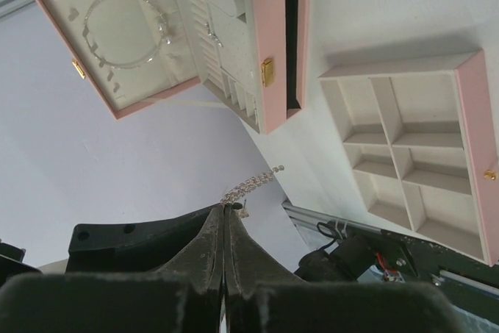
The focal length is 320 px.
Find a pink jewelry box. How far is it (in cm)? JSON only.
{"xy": [232, 36], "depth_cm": 38.7}
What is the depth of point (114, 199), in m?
0.741
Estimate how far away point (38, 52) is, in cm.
68.0
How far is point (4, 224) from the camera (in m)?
0.680
